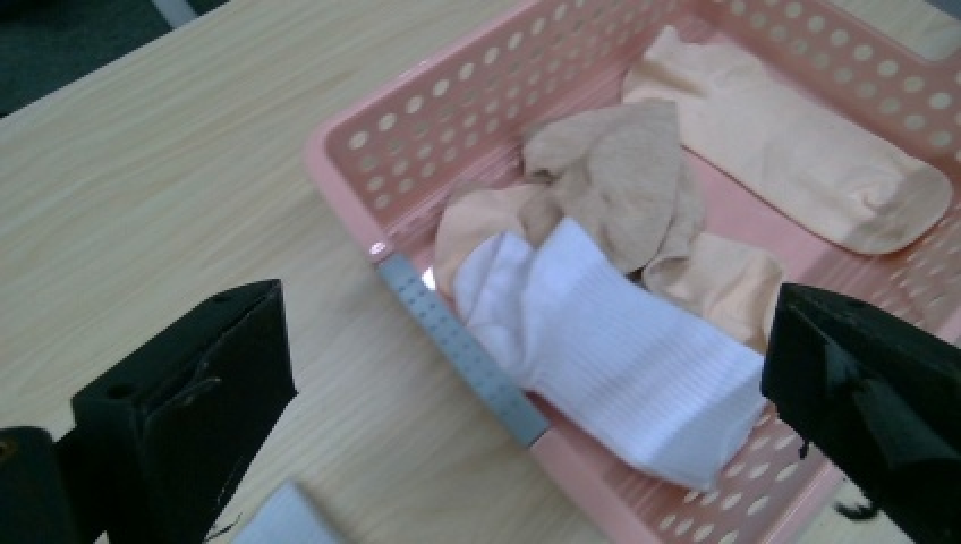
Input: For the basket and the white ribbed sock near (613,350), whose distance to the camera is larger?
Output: the basket
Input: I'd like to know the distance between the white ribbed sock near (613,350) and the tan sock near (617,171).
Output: 3.8 inches
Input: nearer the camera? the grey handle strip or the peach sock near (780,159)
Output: the grey handle strip
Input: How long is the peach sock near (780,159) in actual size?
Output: 6.9 inches
